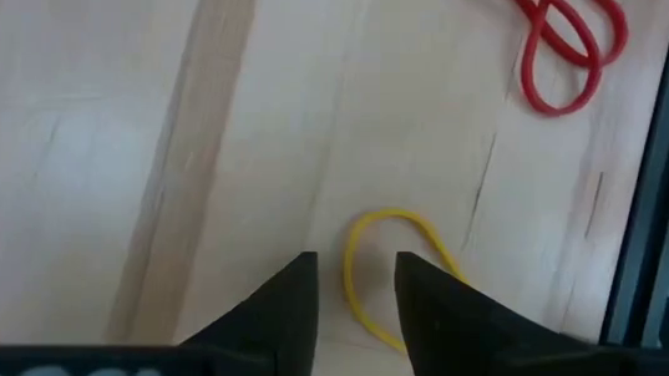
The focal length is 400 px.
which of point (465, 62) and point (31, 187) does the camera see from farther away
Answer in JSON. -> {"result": "point (465, 62)"}
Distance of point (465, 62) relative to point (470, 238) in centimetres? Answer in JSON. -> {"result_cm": 5.1}
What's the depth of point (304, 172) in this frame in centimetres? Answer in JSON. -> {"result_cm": 11.0}
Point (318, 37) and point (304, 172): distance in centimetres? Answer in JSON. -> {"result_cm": 3.7}
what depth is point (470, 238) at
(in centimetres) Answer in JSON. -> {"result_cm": 12.0}
